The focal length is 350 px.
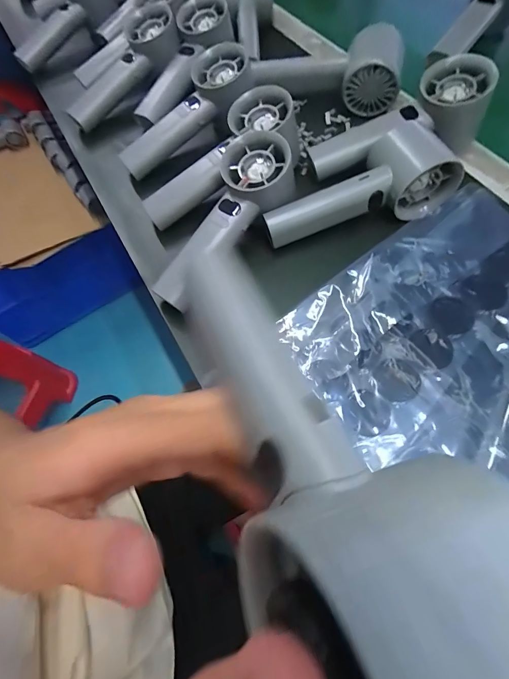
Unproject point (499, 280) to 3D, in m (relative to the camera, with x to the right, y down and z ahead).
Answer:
(0.179, -0.044, 0.253)

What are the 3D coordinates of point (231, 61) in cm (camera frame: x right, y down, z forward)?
(-2.3, -27.7, 33.5)

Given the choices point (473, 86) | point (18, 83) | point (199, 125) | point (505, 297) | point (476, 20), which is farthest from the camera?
point (18, 83)

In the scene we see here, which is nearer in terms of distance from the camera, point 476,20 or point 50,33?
point 476,20

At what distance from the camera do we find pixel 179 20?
370 millimetres

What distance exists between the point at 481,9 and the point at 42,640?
0.735 meters

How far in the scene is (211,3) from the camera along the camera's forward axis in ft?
1.221

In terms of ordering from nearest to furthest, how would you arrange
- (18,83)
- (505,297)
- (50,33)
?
1. (505,297)
2. (50,33)
3. (18,83)

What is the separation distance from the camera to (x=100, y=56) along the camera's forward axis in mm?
412

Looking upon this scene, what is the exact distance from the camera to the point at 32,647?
24.6cm

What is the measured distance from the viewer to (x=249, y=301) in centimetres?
31.3

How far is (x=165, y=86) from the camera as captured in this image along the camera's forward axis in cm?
37.3

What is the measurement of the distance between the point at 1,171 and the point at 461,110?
122.9 cm

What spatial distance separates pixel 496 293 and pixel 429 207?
0.341ft

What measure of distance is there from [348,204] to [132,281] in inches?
32.53

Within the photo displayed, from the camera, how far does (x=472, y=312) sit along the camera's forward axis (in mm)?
247

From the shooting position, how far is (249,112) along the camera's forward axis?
1.009 feet

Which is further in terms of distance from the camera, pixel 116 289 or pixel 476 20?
pixel 116 289

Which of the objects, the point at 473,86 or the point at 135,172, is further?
the point at 135,172

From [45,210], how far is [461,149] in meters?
1.216

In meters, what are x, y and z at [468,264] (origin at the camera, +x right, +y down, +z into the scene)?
(0.161, -0.057, 0.259)

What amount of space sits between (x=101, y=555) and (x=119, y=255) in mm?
920

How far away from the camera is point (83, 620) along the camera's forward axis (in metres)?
0.293
